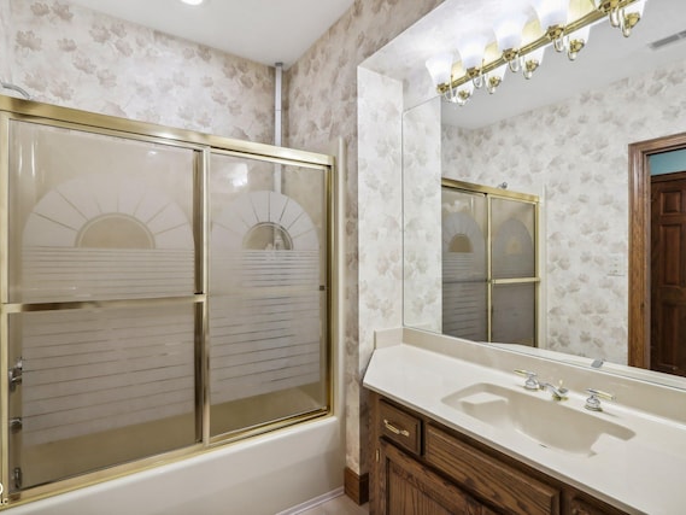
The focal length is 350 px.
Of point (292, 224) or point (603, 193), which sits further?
point (292, 224)

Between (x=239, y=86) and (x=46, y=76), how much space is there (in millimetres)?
1083

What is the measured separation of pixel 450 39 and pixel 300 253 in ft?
4.20

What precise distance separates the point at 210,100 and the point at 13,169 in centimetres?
135

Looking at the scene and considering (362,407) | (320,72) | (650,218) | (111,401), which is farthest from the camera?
(320,72)

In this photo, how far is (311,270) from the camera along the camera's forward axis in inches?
76.8

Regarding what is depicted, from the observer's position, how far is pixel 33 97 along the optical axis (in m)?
1.81

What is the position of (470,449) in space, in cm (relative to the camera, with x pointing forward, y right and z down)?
(111, 40, 60)

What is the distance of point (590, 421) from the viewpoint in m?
1.13

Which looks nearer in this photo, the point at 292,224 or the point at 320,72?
the point at 292,224

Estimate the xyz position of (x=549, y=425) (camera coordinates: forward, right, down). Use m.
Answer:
(1.24, 0.72, 0.59)

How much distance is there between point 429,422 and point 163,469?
1.13m

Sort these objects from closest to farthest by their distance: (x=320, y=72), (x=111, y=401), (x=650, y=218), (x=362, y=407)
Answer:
(x=650, y=218) < (x=111, y=401) < (x=362, y=407) < (x=320, y=72)

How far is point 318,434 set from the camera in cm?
186

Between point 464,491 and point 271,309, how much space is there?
3.73ft

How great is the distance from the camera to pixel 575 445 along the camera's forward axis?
3.76 ft

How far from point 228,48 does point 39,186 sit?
1566 millimetres

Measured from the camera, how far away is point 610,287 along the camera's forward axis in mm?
1292

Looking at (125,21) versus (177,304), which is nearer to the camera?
(177,304)

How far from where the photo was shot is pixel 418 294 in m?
1.98

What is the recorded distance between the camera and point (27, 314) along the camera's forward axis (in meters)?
1.29

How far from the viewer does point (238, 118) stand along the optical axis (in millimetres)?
2491

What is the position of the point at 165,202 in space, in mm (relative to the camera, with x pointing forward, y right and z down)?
(1541, -784, -244)
